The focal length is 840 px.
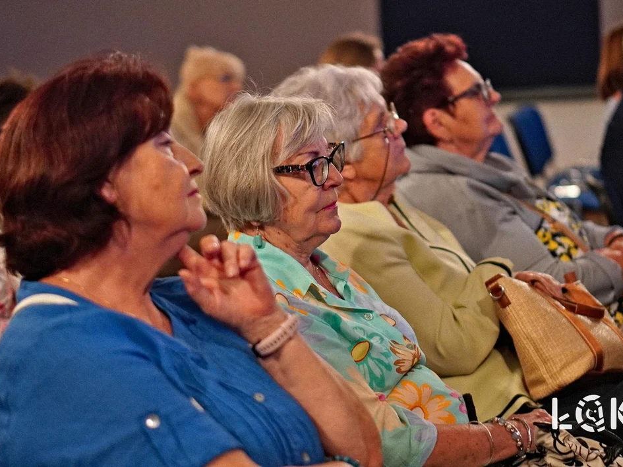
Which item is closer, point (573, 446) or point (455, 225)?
point (573, 446)

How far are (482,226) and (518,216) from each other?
0.19m

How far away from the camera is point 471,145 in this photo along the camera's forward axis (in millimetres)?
3140

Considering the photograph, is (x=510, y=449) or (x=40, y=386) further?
(x=510, y=449)

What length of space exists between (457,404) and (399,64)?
1.53 m

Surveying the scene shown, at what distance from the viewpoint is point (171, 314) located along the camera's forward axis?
1.48 metres

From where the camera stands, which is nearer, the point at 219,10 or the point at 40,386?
the point at 40,386

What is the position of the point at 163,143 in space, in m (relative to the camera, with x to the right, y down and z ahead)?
(-0.25, -0.15, 1.43)

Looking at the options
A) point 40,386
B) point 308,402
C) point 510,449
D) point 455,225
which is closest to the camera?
point 40,386

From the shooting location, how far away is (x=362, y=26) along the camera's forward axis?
6.97 metres

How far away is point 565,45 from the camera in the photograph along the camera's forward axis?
7.16m

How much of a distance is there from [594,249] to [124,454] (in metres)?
2.36

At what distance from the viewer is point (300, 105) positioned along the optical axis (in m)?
1.89

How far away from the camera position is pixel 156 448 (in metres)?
1.21

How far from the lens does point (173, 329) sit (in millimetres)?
1458

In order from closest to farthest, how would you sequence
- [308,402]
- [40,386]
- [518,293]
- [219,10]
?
[40,386]
[308,402]
[518,293]
[219,10]

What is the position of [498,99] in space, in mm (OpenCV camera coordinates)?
(715, -514, 3193)

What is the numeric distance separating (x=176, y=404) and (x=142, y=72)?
0.56 metres

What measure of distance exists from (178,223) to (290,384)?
33 centimetres

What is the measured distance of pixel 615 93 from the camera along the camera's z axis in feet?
15.0

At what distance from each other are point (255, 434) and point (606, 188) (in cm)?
291

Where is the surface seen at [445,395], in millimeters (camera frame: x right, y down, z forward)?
(308, 372, 1920)

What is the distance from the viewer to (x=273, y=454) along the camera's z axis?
1.36m
